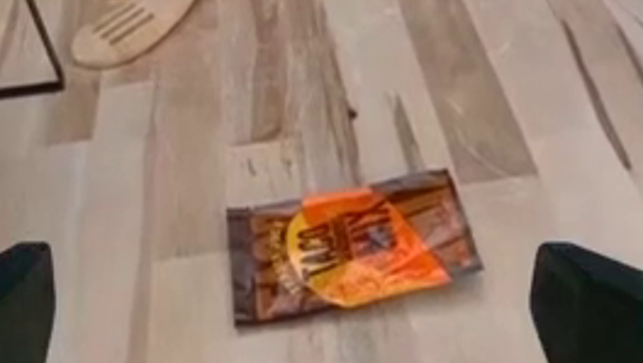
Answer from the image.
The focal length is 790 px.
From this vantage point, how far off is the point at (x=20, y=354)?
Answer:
~3.5 in
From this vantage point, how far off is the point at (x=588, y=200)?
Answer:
~17.3 in
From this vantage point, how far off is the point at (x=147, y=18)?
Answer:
~22.9 in
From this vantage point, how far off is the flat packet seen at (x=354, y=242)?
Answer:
~16.3 in
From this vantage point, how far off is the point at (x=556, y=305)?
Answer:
~4.3 in
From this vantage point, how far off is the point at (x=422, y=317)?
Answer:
~15.6 in
